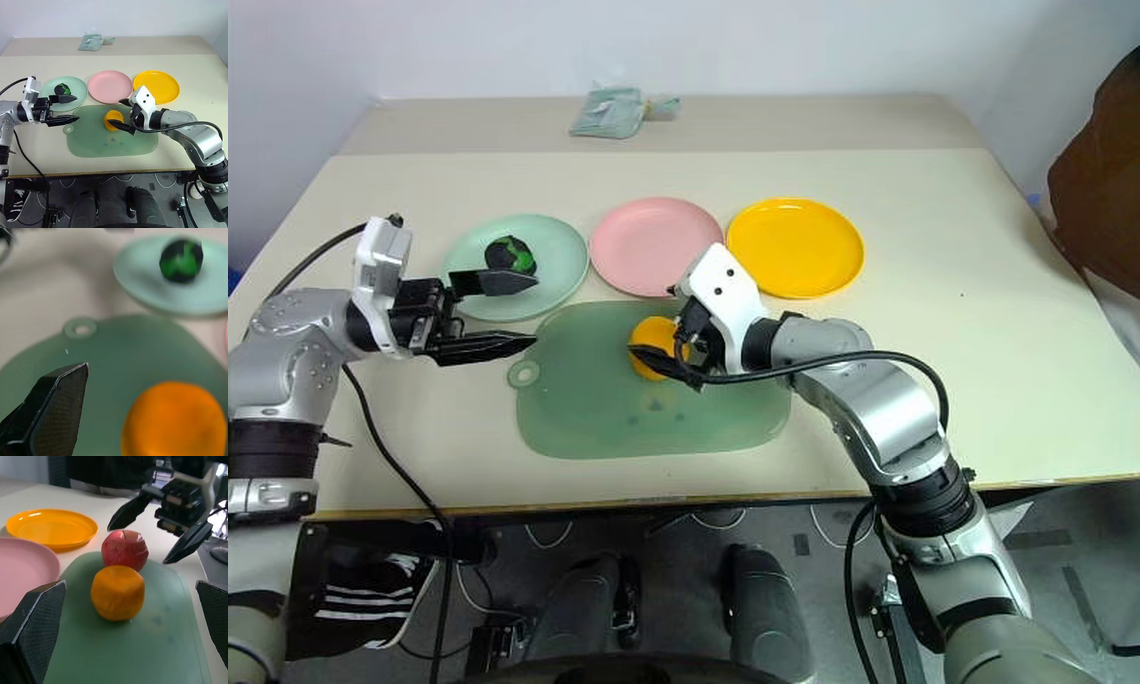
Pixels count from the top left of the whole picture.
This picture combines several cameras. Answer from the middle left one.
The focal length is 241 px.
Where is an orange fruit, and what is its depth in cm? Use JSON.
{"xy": [174, 455], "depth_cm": 13.6}
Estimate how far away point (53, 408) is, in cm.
6.8
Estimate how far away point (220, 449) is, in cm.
14.7
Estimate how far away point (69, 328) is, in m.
0.271
